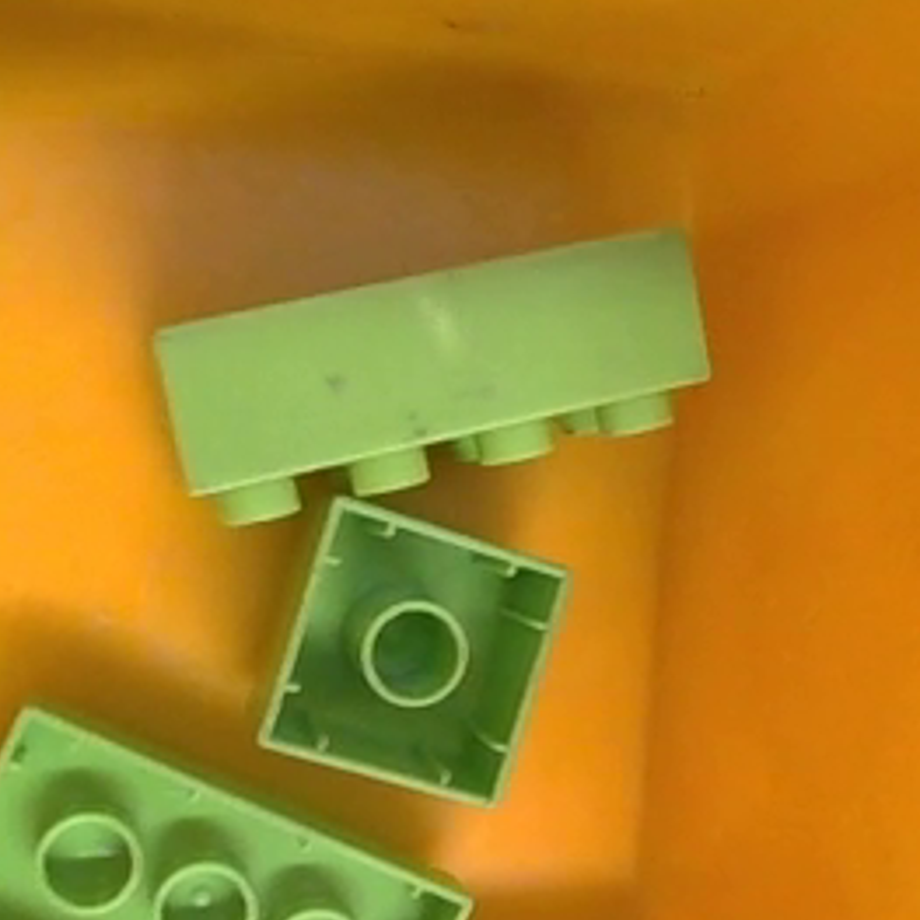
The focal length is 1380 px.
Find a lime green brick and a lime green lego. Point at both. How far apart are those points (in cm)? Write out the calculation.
Lime green brick: at (425, 627), depth ~ 17.3 cm
Lime green lego: at (477, 358), depth ~ 15.8 cm
Gap across the image ~ 3.2 cm
Depth gap = 17.3 - 15.8 = 1.5 cm
Distance = sqrt(gap across the image**2 + depth gap**2) = sqrt(3.2**2 + 1.5**2) = 3.5 cm
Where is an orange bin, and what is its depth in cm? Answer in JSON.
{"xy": [89, 43], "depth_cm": 17.5}
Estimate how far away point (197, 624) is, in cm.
18.6
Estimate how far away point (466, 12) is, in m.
0.167
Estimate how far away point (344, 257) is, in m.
0.185
